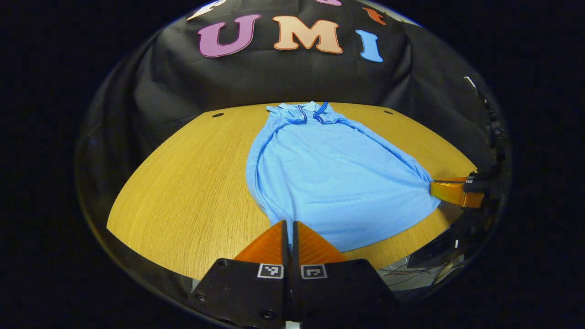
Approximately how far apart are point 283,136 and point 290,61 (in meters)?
0.501

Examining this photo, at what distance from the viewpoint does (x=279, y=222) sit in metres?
0.133

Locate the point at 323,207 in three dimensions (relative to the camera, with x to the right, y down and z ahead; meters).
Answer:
(0.038, 0.054, 0.163)

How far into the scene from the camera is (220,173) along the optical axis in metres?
0.218

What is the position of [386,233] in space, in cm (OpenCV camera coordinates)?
(10.9, 8.8, 12.5)

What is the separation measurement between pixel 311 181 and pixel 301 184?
0.053ft

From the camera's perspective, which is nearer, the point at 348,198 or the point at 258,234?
the point at 258,234

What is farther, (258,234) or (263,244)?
(258,234)

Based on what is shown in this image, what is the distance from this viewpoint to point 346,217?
150 mm

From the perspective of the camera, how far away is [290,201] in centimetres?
17.3

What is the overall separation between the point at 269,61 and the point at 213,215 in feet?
2.274

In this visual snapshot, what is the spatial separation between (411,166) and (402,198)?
0.102 meters

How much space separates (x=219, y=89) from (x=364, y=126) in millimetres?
656

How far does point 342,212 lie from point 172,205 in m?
0.237

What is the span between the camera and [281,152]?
26.7 centimetres

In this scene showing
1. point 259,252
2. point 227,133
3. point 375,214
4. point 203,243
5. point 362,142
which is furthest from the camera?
point 227,133

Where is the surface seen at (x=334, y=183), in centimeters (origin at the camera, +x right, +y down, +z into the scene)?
(6.0, 2.7, 19.7)

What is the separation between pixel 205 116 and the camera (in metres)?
0.540

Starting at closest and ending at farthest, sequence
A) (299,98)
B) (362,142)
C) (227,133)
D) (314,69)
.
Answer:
(362,142)
(227,133)
(314,69)
(299,98)

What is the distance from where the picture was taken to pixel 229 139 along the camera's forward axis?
1.052 feet

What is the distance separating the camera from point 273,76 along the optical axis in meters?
0.550

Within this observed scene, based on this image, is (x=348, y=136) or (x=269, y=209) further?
(x=348, y=136)

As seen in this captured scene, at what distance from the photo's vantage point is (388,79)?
1.843ft
